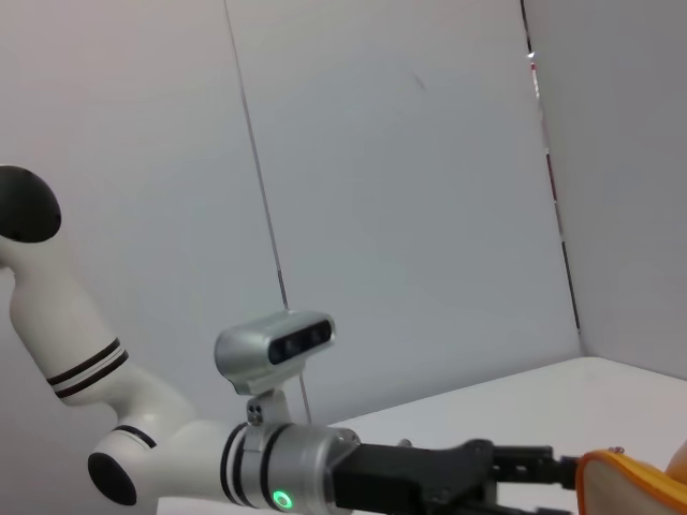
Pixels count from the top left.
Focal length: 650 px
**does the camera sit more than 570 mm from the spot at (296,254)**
yep

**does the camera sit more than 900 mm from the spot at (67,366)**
nope

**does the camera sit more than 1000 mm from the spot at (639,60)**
nope

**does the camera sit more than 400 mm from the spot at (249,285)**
yep

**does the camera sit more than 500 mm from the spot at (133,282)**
yep

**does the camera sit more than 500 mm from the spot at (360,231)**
yep

